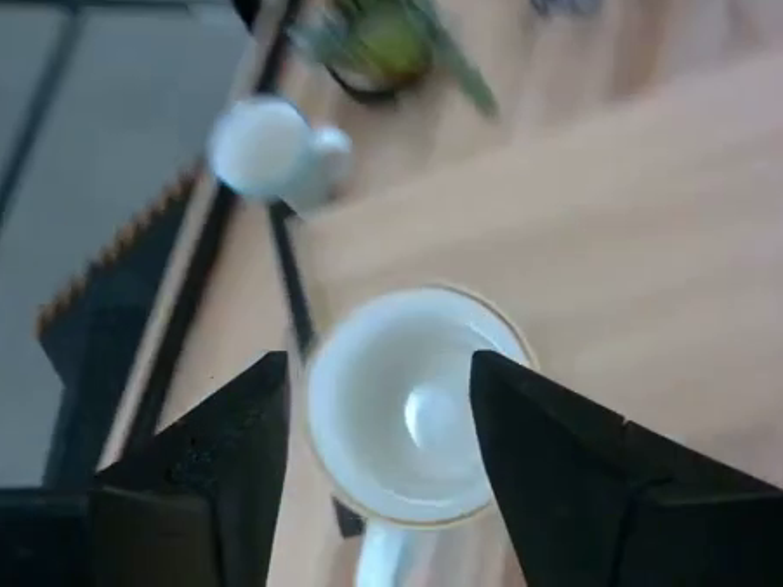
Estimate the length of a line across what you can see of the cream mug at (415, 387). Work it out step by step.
Real size ≈ 8.9 cm
Endpoints: (386, 296), (458, 521)
Apparent size = sqrt((458 - 386)^2 + (521 - 296)^2) = 236 px
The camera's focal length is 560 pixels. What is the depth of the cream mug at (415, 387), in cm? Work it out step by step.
Depth = focal length * real size / apparent size = 560 * 8.9 / 236 = 21.1 cm
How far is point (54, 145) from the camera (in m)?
2.12
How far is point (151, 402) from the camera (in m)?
0.55
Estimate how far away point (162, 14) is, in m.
2.16
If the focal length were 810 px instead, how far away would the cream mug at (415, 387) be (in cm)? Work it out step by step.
Depth = focal length * real size / apparent size = 810 * 8.9 / 236 = 30.5 cm
